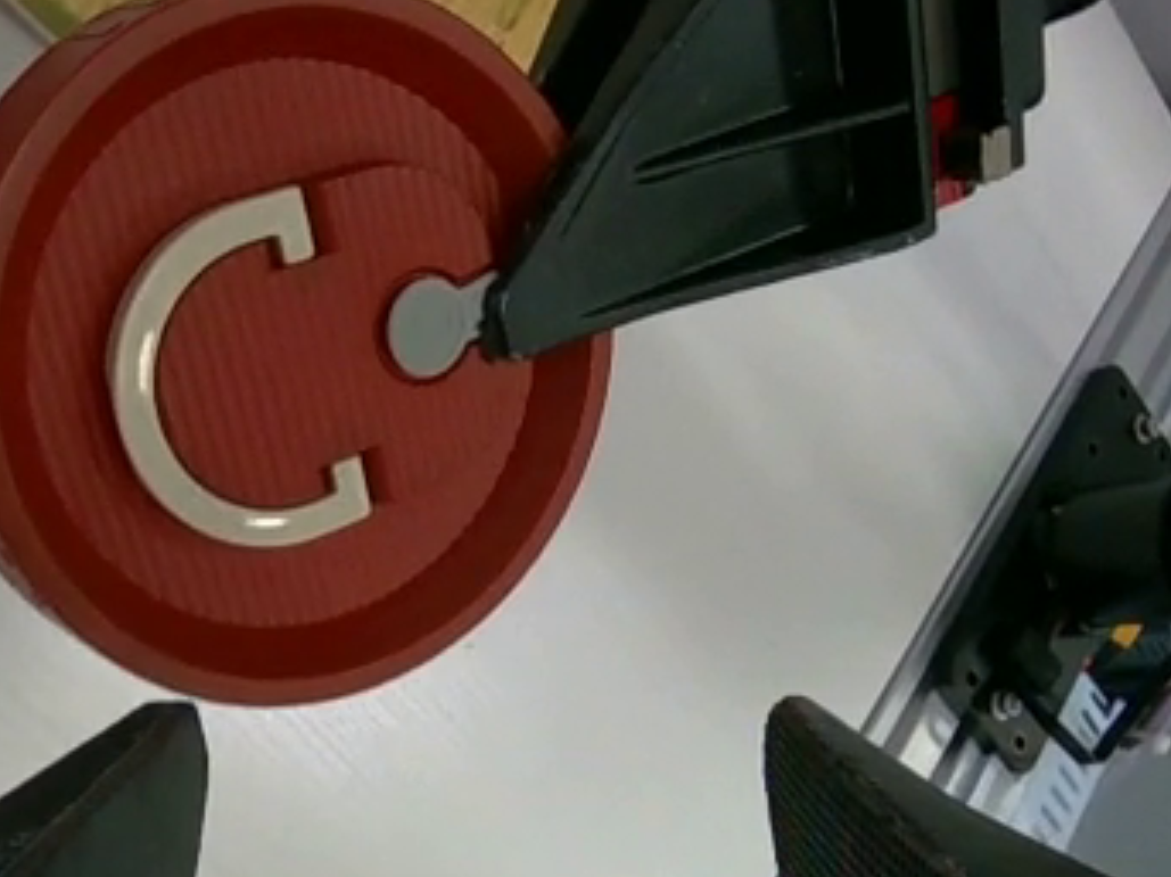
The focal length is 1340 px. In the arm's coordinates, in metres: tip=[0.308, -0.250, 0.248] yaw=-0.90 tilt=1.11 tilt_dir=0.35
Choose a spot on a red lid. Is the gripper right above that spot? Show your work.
Red lid: pixel (186, 441)
Where the gripper would land: (1, 745)
Gap right in the image: about -0.011 m (measured parallel to the ground, though from here the point appears right of the landing spot)
Gap up in the image: about 0.046 m
Image right, in the arm's axes = (cos(yaw), sin(yaw)) = (cos(-0.90), sin(-0.90)) = (0.622, -0.783)
Image up, in the arm's axes = (-sin(yaw), cos(yaw)) = (0.783, 0.622)
Move = gap right * image right + gap up * image up = -0.011 * (0.622, -0.783) + 0.046 * (0.783, 0.622) = (0.029, 0.037) m
Goal = tip + move = (0.308, -0.250) + (0.029, 0.037) = (0.337, -0.213) m
Length of the move = sqrt(0.029^2 + 0.037^2) = 0.047 m
Lined up (within 0.02 m)? 0.047 >= 0.02, so no
